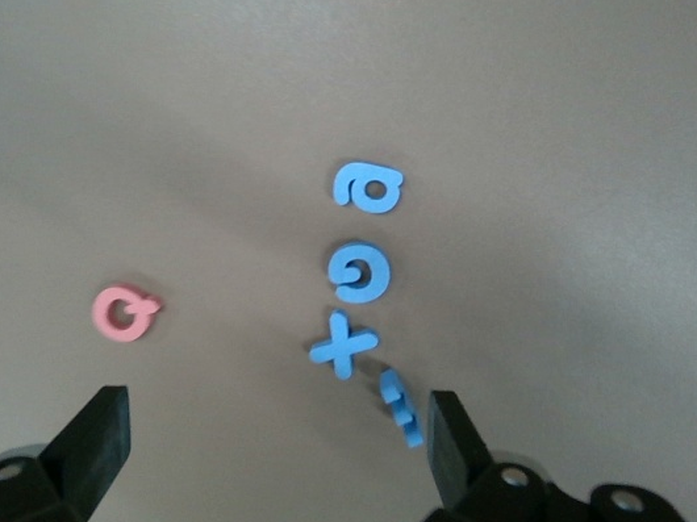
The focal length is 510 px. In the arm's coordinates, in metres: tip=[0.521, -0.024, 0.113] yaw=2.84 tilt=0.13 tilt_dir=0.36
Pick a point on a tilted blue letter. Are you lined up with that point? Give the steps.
Tilted blue letter: at (403, 406)
Going straight down, the gripper lands at: (314, 298)
Gap right in the image ≈ 0.047 m
Gap up in the image ≈ -0.051 m
Image right, in the arm's axes = (cos(yaw), sin(yaw)) = (cos(2.84), sin(2.84)) = (-0.955, 0.297)
Image up, in the arm's axes = (-sin(yaw), cos(yaw)) = (-0.297, -0.955)
Move = gap right × image right + gap up × image up = 0.047 × (-0.955, 0.297) + (-0.051) × (-0.297, -0.955) = (-0.030, 0.063) m
New position = tip + move = (0.521, -0.024) + (-0.030, 0.063) = (0.491, 0.039) m
Distance to move = √((-0.030)² + 0.063²) = 0.070 m
Lined up (within 0.02 m)? 0.070 ≥ 0.02, so no
